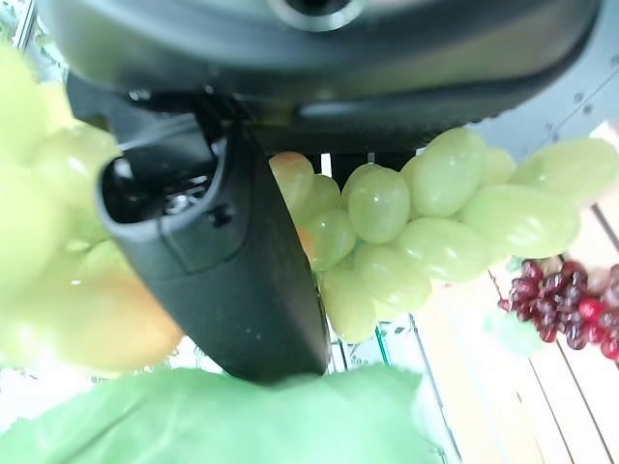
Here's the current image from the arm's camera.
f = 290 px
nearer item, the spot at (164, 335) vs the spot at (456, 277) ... the spot at (164, 335)
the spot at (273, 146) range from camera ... 8.3 cm
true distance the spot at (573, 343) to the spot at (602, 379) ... 6.1 cm
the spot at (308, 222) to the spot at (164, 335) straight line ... 5.5 cm
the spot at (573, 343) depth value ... 33.0 cm
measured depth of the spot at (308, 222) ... 10.4 cm
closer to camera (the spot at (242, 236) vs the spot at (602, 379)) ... the spot at (242, 236)
